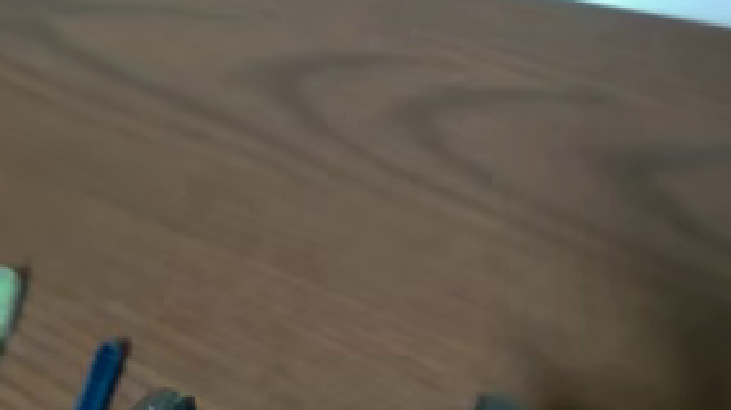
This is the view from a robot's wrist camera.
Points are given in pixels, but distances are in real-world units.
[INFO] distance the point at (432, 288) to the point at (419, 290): 0.6 cm
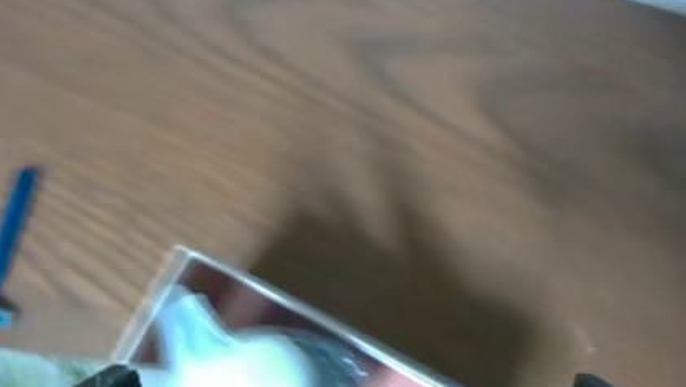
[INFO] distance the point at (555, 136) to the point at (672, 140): 7.2 cm
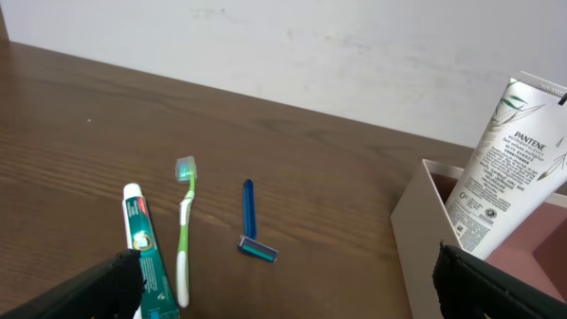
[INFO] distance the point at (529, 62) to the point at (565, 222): 33.0 cm
